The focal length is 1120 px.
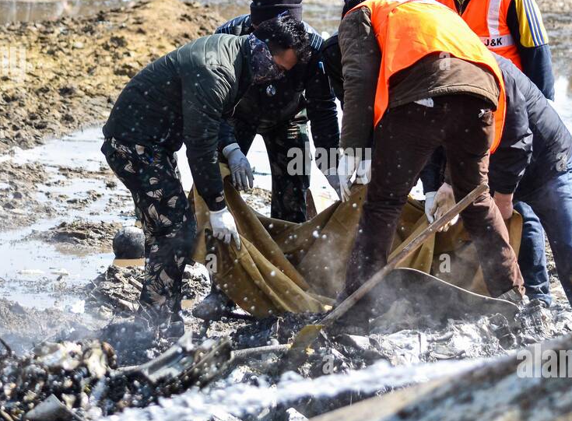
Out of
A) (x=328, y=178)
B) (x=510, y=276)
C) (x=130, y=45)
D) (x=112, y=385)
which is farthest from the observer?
(x=130, y=45)

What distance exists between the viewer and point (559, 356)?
2.54m

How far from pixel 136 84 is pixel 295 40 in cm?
92

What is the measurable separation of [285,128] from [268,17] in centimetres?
65

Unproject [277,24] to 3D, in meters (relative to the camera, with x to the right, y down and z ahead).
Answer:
(-0.04, -0.91, 5.48)

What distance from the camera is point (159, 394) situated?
4.51 metres

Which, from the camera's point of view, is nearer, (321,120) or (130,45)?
(321,120)

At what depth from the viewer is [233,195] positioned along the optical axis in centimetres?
611

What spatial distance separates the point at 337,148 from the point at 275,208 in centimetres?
54

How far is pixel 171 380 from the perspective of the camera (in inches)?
178

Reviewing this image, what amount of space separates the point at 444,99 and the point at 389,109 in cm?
26

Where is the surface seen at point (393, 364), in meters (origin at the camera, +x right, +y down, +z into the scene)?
(0.48, 0.69, 4.98)

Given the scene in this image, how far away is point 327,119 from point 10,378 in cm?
270

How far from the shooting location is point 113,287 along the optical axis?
6.49 meters

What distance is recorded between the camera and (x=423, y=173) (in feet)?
19.8

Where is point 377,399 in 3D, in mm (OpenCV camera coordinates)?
(222, 460, 2713)

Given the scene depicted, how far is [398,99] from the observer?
16.3 ft

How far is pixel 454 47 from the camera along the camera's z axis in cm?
490

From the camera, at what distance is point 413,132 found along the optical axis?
5017mm

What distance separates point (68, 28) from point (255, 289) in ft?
26.6

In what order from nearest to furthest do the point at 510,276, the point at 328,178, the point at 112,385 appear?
1. the point at 112,385
2. the point at 510,276
3. the point at 328,178

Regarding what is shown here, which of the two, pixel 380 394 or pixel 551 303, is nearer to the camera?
pixel 380 394

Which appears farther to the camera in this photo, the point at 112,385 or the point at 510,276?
the point at 510,276
